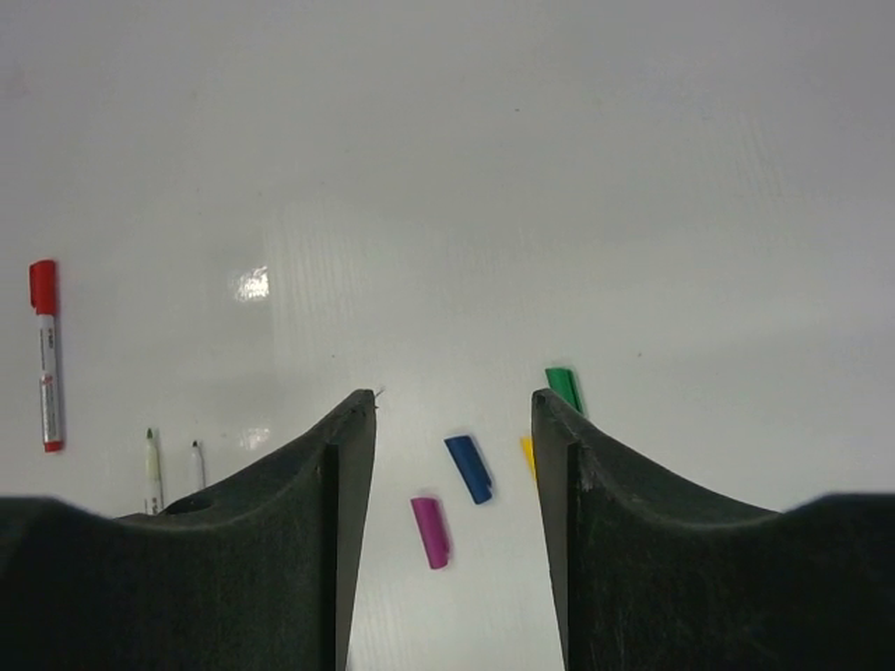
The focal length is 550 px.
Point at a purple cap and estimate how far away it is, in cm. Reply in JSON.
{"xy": [427, 509], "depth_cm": 32.2}
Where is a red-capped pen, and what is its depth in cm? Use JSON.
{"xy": [42, 273], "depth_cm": 40.1}
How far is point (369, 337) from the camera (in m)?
0.345
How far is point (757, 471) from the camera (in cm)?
28.7
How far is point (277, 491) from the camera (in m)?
0.081
